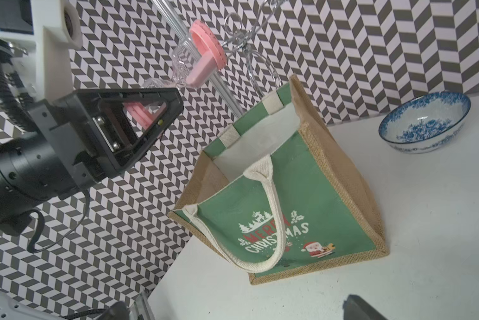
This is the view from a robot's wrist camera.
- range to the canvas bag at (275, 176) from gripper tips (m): 0.189
